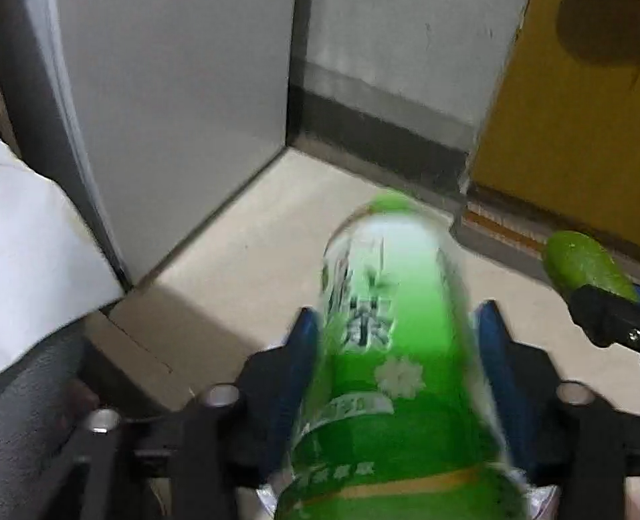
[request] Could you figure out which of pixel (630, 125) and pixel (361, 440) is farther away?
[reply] pixel (630, 125)
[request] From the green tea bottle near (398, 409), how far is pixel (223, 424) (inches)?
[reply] 1.4 in
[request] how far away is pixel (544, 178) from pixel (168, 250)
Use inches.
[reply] 29.5 in
